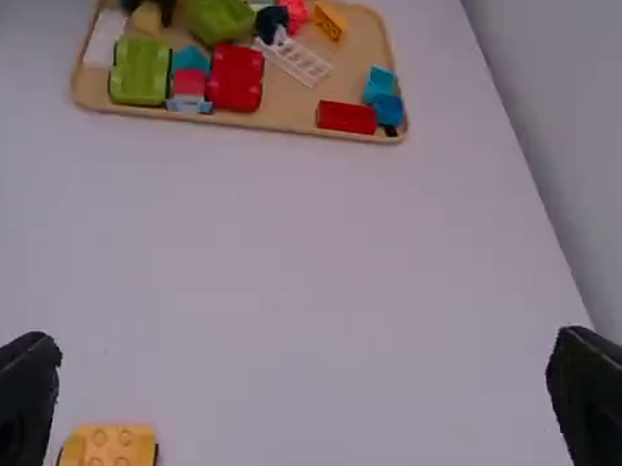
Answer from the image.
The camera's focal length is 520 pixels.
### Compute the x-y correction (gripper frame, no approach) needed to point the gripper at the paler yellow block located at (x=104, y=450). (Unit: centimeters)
left 12.7cm, down 22.7cm

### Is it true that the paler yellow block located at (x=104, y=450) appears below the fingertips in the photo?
yes

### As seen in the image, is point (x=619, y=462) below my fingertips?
yes

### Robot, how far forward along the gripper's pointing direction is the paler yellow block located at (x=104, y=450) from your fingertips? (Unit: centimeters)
14.2cm

